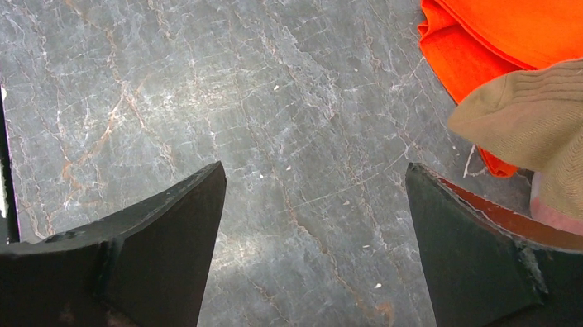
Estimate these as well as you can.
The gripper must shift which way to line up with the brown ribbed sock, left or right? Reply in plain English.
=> To grasp the brown ribbed sock, the jaws have to slide right.
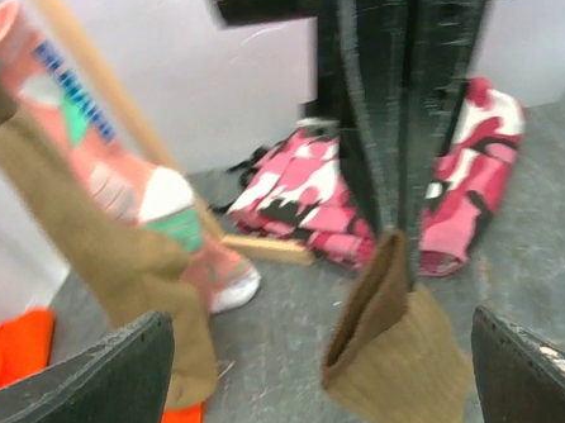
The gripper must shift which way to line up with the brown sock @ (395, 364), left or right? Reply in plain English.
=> To grasp the brown sock @ (395, 364), the jaws have to slide right.
